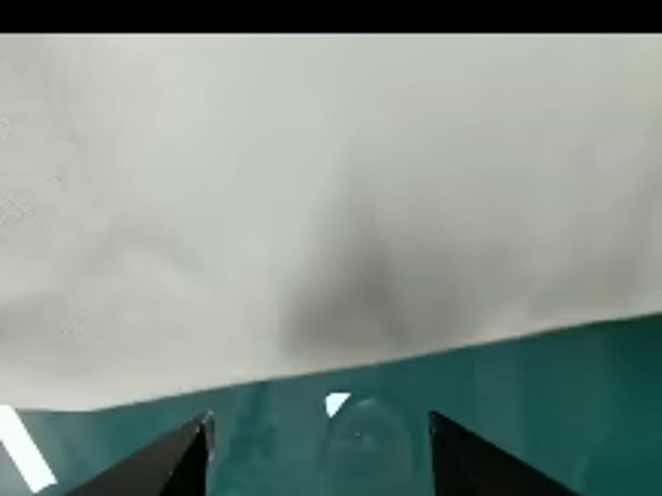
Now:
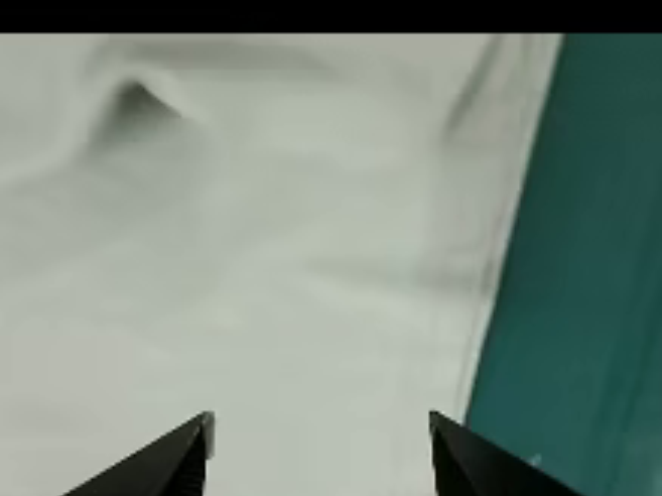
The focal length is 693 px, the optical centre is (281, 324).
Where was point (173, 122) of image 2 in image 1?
out of view
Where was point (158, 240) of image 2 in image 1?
out of view
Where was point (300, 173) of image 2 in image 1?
out of view
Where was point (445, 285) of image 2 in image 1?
out of view
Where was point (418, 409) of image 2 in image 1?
out of view
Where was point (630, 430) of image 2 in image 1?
out of view
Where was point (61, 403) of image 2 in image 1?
[185, 176]
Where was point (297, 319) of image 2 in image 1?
out of view
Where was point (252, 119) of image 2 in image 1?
out of view
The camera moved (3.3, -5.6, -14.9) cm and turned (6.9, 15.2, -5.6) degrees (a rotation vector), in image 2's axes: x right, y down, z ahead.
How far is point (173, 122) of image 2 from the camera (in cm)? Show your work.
Same point in image 1: out of view, so can't triangulate
Depth ≈ 24.8 cm
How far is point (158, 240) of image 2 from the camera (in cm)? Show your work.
Same point in image 1: out of view, so can't triangulate
Depth ≈ 27.0 cm
